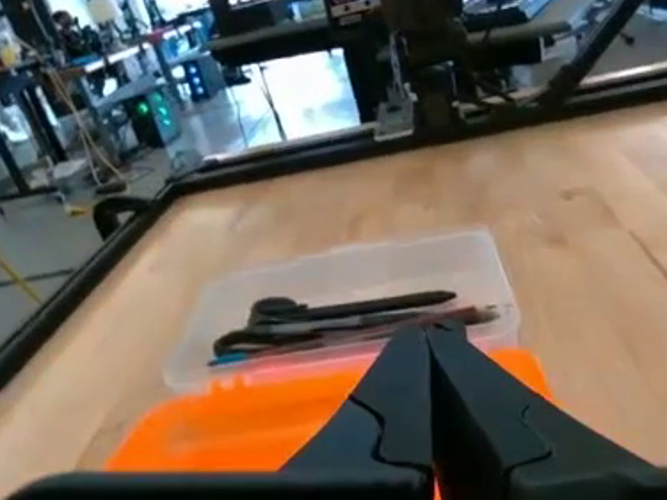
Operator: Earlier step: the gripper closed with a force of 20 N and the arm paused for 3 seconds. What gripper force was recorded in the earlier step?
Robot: The recorded gripper force was 20 N.
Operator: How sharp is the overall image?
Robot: Somewhat blurry and soft.
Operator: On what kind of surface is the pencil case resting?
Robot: A light wooden tabletop.
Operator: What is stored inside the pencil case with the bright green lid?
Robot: The lid is orange rather than green, and the case holds pens or similar writing tools.
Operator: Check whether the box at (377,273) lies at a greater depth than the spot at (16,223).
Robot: no
